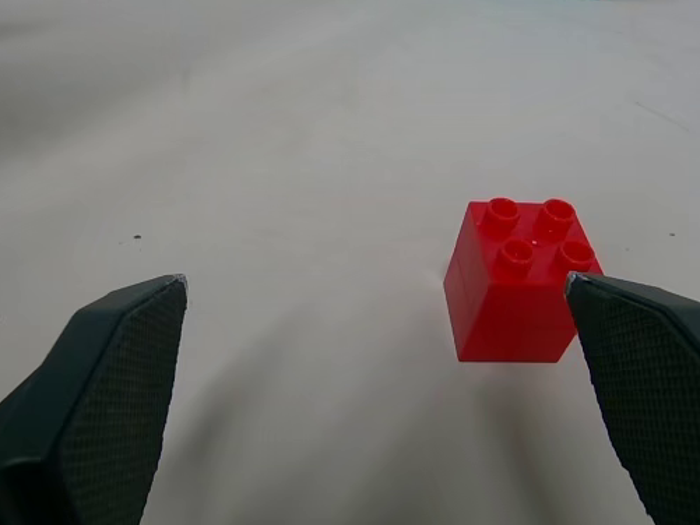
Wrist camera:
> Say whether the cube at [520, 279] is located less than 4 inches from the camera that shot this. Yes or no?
No
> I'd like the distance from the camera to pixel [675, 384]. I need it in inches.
Roughly 2.9 inches
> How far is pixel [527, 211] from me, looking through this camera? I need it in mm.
Roughly 149 millimetres
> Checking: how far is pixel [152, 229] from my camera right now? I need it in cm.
Roughly 18.0 centimetres
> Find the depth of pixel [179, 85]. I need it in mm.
Roughly 241 millimetres
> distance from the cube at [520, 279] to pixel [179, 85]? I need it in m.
Roughly 0.179 metres
